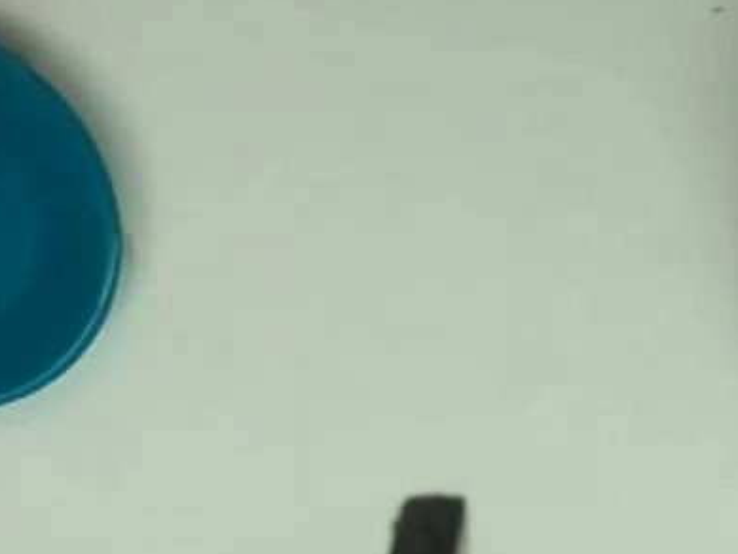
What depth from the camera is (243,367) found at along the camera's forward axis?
0.367 meters

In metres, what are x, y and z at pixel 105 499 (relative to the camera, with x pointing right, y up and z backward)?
(-0.070, -0.061, -0.384)

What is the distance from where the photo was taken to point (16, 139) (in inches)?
13.79

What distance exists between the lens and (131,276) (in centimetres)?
36.4

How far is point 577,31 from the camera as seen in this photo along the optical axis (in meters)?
0.331

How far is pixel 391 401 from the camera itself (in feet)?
1.197

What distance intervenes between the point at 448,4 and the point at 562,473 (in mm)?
124

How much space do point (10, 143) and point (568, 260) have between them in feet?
0.452

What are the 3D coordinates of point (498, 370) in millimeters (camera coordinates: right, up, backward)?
(34, -24, -359)

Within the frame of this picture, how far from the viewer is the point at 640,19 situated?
12.93 inches

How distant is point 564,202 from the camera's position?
0.343 m

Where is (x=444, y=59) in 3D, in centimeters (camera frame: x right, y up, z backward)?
(1.9, 5.2, -33.7)

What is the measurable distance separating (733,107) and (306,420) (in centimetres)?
13.6

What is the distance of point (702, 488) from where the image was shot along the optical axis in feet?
1.185

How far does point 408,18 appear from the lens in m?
0.336
